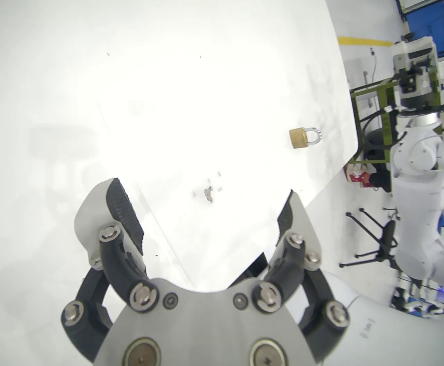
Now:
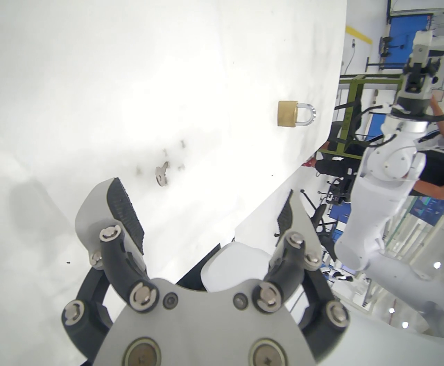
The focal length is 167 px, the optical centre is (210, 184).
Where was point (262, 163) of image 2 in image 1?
[286, 180]
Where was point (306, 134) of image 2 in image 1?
[328, 149]
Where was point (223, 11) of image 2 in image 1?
[231, 89]
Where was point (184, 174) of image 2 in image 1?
[224, 194]
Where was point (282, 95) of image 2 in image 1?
[291, 125]
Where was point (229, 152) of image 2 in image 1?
[254, 175]
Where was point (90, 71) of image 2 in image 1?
[166, 143]
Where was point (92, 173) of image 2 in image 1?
[169, 197]
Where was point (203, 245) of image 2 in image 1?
[246, 253]
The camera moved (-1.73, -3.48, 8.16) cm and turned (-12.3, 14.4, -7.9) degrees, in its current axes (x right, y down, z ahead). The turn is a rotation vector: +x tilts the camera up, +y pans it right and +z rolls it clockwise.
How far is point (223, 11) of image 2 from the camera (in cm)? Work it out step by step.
Same point in image 1: (231, 89)
Lens distortion: too large to triangulate
Depth ~ 16.6 cm
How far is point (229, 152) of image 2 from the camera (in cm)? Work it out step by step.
Same point in image 1: (254, 175)
Lens distortion: small
With the camera's turn undone = (254, 175) rotated by (12.3, -14.4, 7.9) degrees = (215, 142)
Disparity in x = 215 - 229 = -14 px
Pixels from centre = 215 - 210 = 5 px
Depth = (focal length * move right - pixels from centre * move ahead) / disparity = (167 * (-1.73) - 5 * 8.16) / (-14) = (-288.91 - 40.8) / (-14) = -329.71 / (-14) = 23.6 cm
